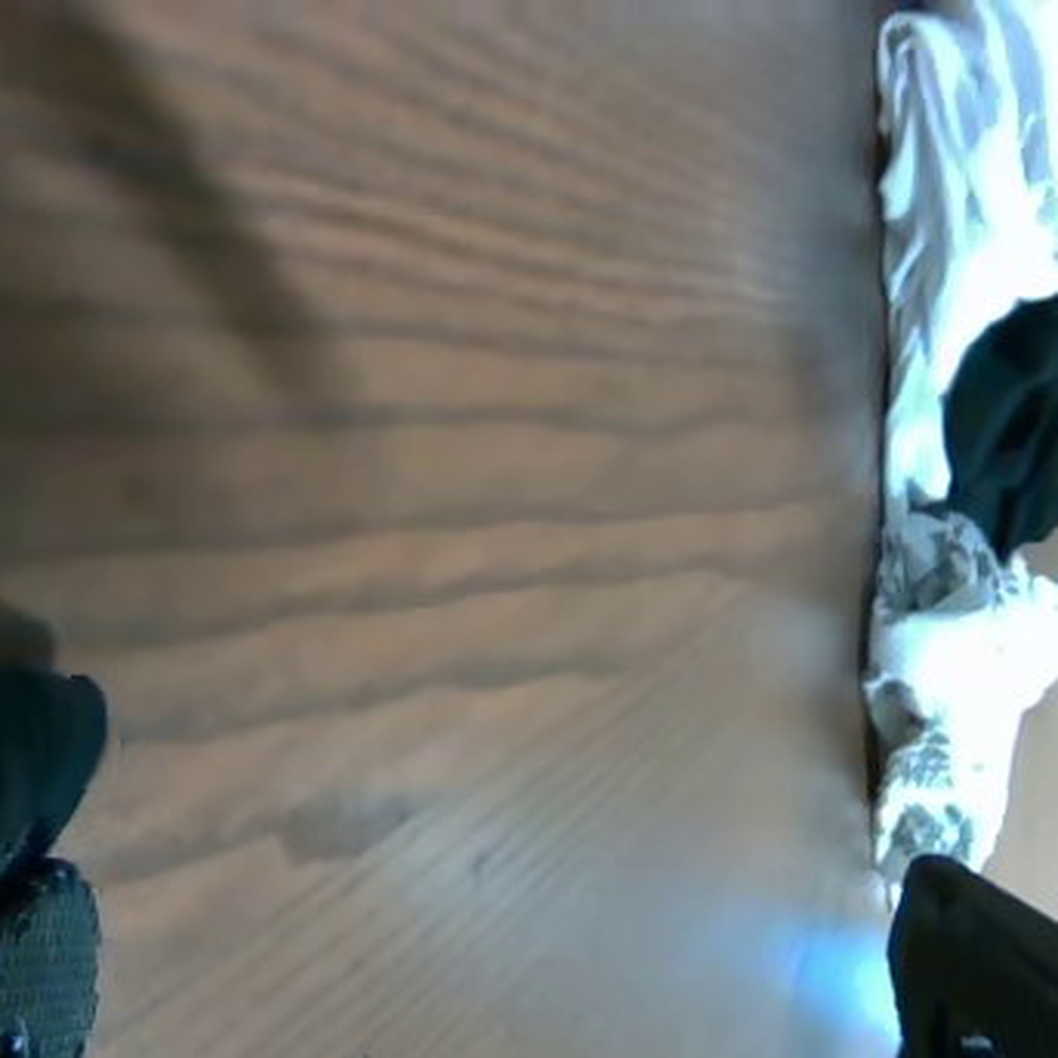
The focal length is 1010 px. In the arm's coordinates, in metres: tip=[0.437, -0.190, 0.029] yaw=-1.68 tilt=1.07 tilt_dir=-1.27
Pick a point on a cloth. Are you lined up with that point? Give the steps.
Cloth: pixel (1004, 214)
Spot straight below the gripper: (167, 827)
Gap right in the image ≈ 0.392 m
Gap up in the image ≈ 0.143 m
Image right, in the arm's axes = (cos(yaw), sin(yaw)) = (cos(-1.68), sin(-1.68)) = (-0.109, -0.994)
Image up, in the arm's axes = (-sin(yaw), cos(yaw)) = (0.994, -0.109)
Move = gap right · image right + gap up · image up = 0.392 · (-0.109, -0.994) + 0.143 · (0.994, -0.109) = (0.099, -0.405) m
New position = tip + move = (0.437, -0.190) + (0.099, -0.405) = (0.536, -0.595) m
Distance to move = √(0.099² + (-0.405)²) = 0.417 m
Lined up (within 0.02 m)? 0.417 ≥ 0.02, so no
